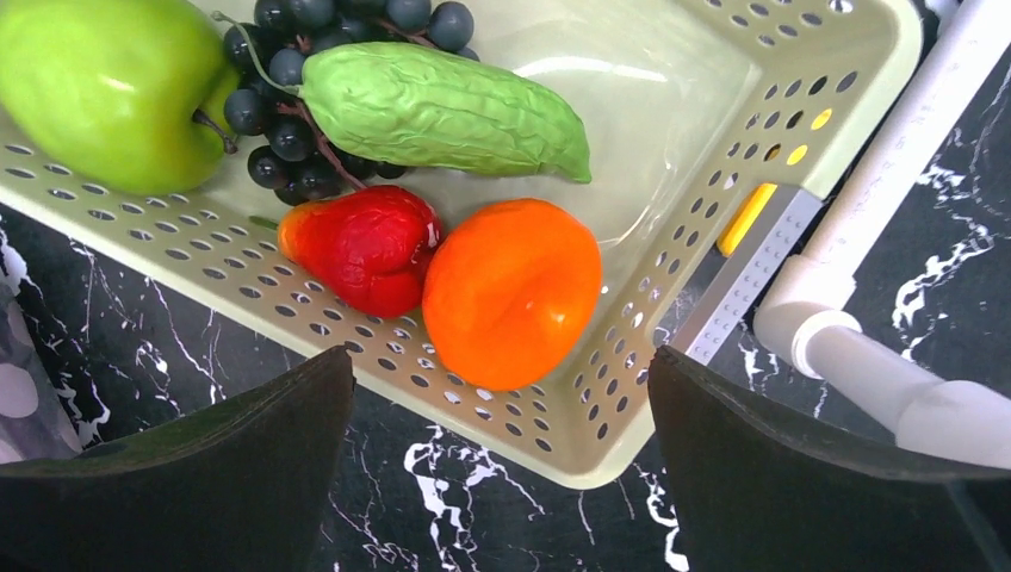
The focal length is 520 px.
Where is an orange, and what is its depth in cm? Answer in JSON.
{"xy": [514, 279], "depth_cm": 20.0}
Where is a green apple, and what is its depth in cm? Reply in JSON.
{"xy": [117, 74], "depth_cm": 17.1}
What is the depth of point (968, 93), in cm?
23.1
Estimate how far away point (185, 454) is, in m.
0.073
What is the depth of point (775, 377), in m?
0.293
